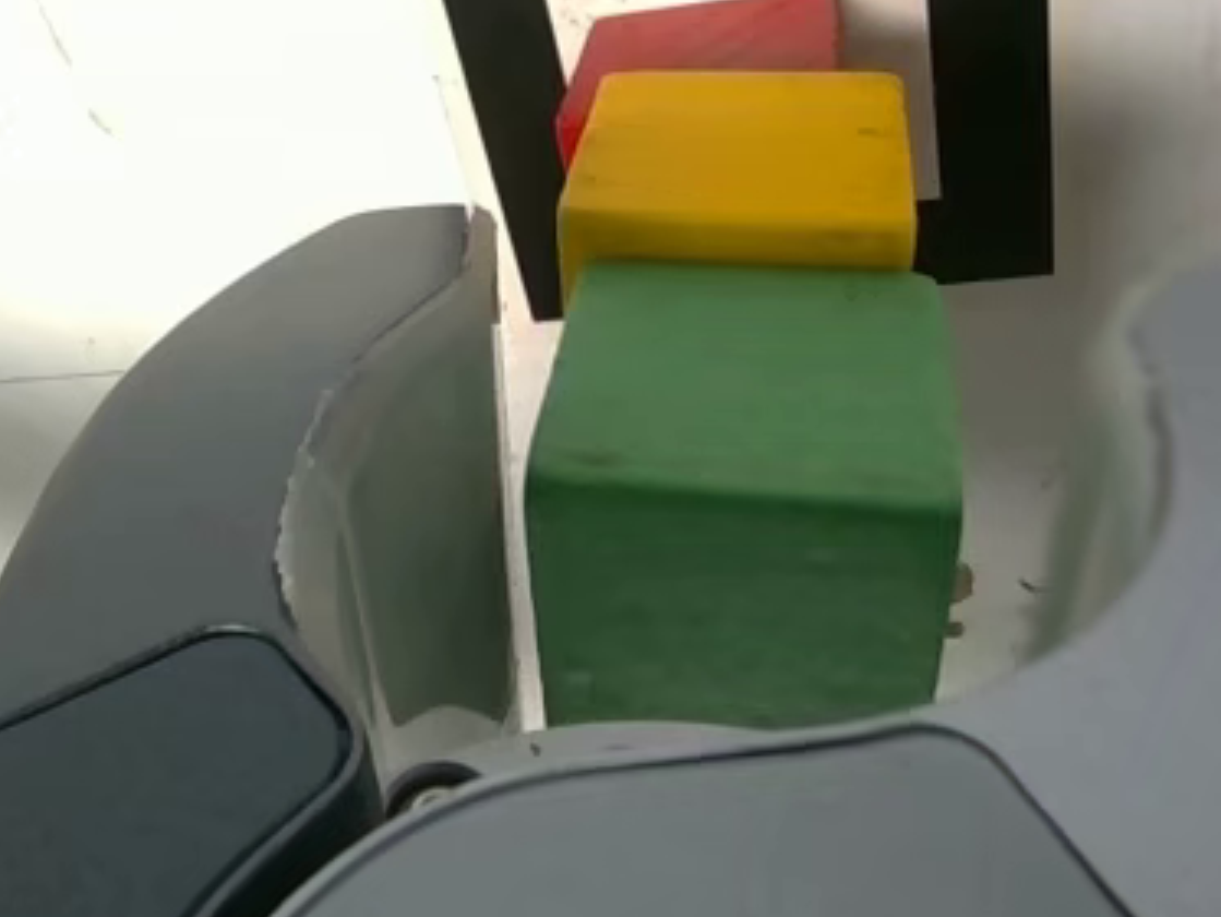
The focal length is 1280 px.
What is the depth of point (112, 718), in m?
0.070
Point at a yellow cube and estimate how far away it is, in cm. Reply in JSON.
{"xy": [705, 165], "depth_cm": 15.2}
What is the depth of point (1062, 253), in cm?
22.6
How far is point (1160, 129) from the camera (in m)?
0.210
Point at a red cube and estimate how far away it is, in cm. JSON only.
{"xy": [787, 27], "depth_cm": 19.8}
